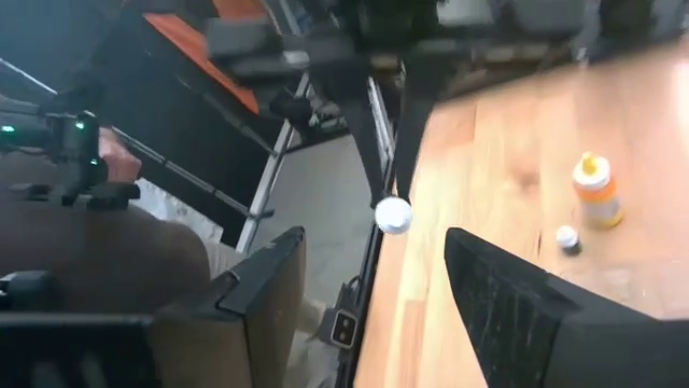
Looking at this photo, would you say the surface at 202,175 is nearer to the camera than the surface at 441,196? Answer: no
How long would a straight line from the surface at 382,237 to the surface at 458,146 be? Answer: about 196 millimetres
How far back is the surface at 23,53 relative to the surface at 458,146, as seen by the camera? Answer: about 826 millimetres
